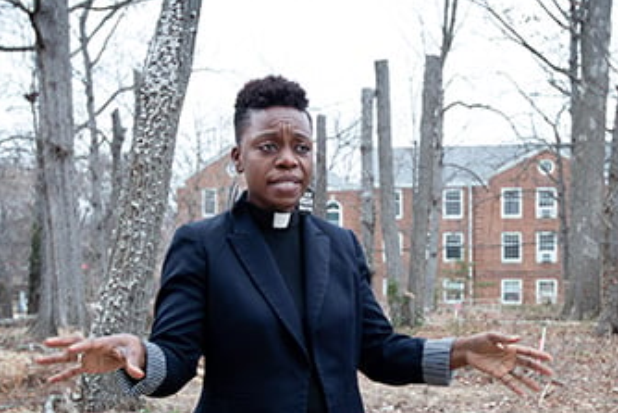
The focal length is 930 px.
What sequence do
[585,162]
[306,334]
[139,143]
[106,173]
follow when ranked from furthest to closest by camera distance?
[106,173] → [585,162] → [139,143] → [306,334]

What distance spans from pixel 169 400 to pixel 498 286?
38.0m

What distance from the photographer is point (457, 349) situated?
2650 mm

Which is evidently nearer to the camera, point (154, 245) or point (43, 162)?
point (154, 245)

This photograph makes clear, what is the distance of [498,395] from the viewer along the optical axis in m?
10.3

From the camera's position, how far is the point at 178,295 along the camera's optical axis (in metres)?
2.39

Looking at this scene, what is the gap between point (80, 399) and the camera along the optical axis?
9.22 m

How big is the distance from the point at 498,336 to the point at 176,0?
699cm

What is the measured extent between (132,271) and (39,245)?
1797 centimetres

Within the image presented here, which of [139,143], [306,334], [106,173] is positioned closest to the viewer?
[306,334]

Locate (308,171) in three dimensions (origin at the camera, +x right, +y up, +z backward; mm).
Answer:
(0, 94, -2560)

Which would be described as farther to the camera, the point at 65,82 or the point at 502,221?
the point at 502,221

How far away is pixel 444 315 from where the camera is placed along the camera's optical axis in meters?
21.8

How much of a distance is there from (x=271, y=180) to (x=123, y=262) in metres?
6.55

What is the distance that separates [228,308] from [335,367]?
1.05 feet

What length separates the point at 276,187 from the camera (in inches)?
98.2

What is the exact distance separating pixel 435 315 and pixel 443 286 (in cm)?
1771

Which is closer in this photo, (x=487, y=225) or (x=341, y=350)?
(x=341, y=350)

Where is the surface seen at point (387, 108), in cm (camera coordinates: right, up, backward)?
(196, 242, -2318)

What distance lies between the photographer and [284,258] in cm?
252

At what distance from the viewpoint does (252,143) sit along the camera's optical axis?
8.25 ft

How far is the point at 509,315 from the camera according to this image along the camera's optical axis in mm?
21171

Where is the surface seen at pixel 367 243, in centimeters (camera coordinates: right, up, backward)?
(172, -109, -2731)
